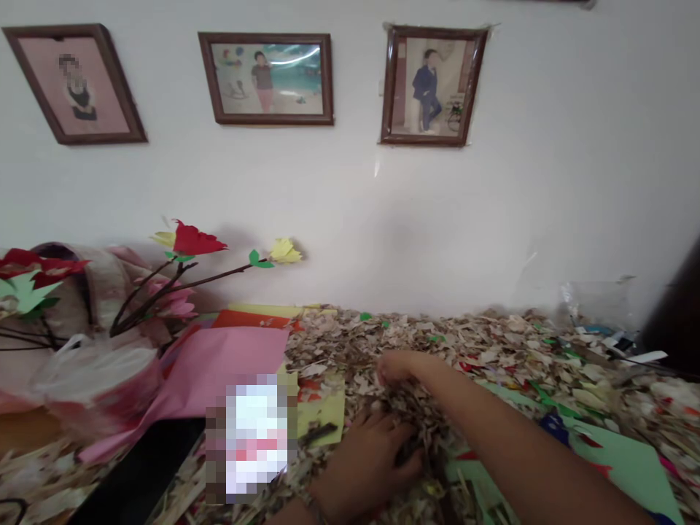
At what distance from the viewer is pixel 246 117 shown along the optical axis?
39.8cm

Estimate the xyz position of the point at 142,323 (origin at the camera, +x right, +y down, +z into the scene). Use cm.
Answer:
(-37.3, 14.4, 43.8)

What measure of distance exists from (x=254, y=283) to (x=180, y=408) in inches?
12.00

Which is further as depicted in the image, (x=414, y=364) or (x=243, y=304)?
(x=243, y=304)

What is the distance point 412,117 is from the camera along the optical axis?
1.273 ft

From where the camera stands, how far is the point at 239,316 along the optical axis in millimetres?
543

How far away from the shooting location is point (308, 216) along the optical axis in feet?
1.63

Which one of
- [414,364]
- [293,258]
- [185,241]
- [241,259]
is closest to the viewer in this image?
[414,364]

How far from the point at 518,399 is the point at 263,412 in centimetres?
42.7

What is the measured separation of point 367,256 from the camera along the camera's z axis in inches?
21.03

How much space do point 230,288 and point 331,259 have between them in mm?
261

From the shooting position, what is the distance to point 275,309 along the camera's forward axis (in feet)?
1.85

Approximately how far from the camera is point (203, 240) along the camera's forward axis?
368mm

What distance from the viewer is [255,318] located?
0.54 metres

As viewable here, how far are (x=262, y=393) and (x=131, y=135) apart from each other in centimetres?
62.9

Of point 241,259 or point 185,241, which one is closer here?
point 185,241

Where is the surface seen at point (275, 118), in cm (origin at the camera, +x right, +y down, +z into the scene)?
(-12.7, -32.7, 40.0)

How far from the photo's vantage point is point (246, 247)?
51.2cm

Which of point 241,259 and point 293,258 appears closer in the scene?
point 293,258

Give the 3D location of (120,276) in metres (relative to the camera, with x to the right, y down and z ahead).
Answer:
(-0.383, 0.031, 0.408)

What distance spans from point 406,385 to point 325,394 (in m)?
0.13

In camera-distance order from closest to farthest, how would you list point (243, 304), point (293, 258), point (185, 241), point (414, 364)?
point (414, 364)
point (185, 241)
point (293, 258)
point (243, 304)

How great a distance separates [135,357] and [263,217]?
349mm
